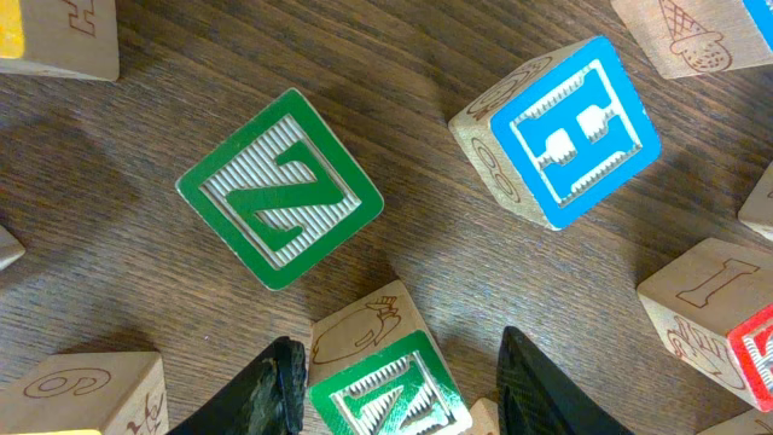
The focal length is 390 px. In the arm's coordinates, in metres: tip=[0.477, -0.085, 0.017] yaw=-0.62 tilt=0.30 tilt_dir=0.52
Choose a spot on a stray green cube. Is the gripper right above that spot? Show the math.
Stray green cube: pixel (393, 394)
Spot straight below the gripper: (383, 356)
Error right in the image ≈ 0.000 m
Error up in the image ≈ -0.002 m
Image right, in the arm's axes = (cos(yaw), sin(yaw)) = (cos(-0.62), sin(-0.62)) = (0.814, -0.581)
Image up, in the arm's axes = (-sin(yaw), cos(yaw)) = (0.581, 0.814)
Move = error right × image right + error up × image up = 0.000 × (0.814, -0.581) + (-0.002) × (0.581, 0.814) = (-0.001, -0.002) m
New position = tip + move = (0.477, -0.085) + (-0.001, -0.002) = (0.476, -0.087) m
Distance to move = √((-0.001)² + (-0.002)²) = 0.002 m
Lined up (within 0.02 m)? 0.002 < 0.02, so yes
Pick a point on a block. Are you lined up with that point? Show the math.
Block: pixel (280, 191)
Spot straight below the gripper: (383, 356)
Error right in the image ≈ -0.021 m
Error up in the image ≈ 0.042 m
Image right, in the arm's axes = (cos(yaw), sin(yaw)) = (cos(-0.62), sin(-0.62)) = (0.814, -0.581)
Image up, in the arm's axes = (-sin(yaw), cos(yaw)) = (0.581, 0.814)
Move = error right × image right + error up × image up = -0.021 × (0.814, -0.581) + 0.042 × (0.581, 0.814) = (0.007, 0.046) m
New position = tip + move = (0.477, -0.085) + (0.007, 0.046) = (0.484, -0.039) m
Distance to move = √(0.007² + 0.046²) = 0.047 m
Lined up (within 0.02 m)? 0.047 ≥ 0.02, so no
